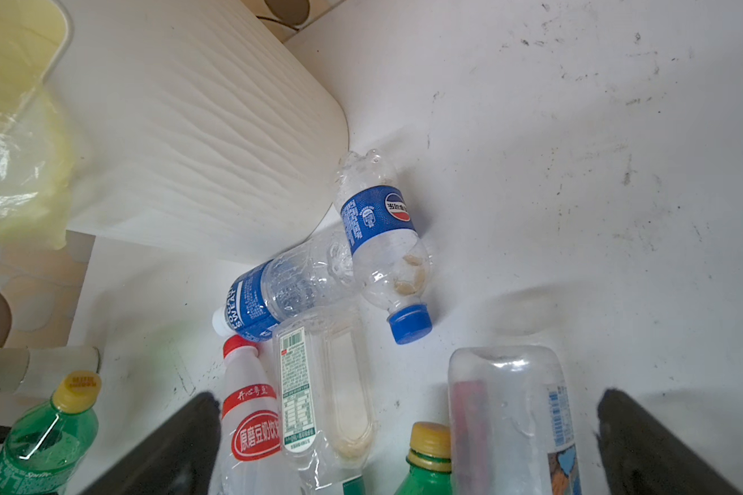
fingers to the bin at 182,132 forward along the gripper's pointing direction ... 0.196 m
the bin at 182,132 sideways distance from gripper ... left by 0.160 m
